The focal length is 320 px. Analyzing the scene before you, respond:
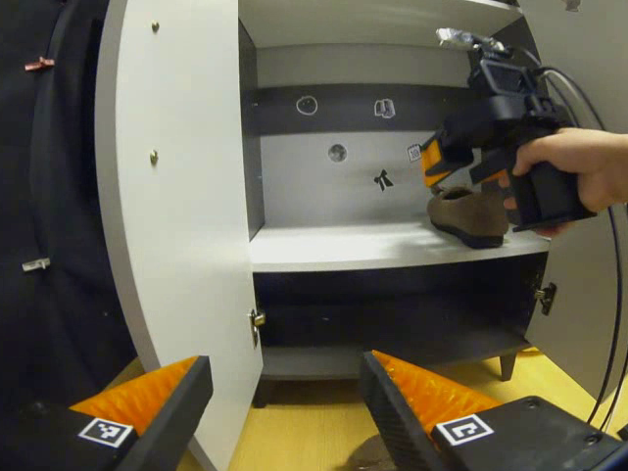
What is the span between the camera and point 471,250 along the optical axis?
412 mm

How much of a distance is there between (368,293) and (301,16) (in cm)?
67.1

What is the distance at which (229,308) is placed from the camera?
31.9cm

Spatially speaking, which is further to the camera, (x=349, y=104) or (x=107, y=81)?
(x=349, y=104)

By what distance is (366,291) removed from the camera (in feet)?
2.350

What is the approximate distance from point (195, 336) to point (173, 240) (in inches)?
3.63

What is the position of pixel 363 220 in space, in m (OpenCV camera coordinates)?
(0.112, -0.036, 0.692)

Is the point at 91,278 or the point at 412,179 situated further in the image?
the point at 91,278

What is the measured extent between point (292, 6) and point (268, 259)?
465 mm

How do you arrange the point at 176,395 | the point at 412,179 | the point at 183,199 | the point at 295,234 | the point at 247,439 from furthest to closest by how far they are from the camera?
1. the point at 412,179
2. the point at 295,234
3. the point at 247,439
4. the point at 183,199
5. the point at 176,395

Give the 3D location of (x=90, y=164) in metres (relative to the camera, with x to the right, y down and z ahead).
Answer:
(-0.688, -0.241, 0.764)

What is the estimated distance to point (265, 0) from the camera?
352 mm

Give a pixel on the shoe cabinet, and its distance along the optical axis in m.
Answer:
(373, 12), 0.406 m

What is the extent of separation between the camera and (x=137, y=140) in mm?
146

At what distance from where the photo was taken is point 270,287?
71.3cm

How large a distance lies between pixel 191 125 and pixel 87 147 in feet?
2.719

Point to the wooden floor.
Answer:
(295, 452)

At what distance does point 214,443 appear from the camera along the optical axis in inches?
9.04

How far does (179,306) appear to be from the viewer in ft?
0.664
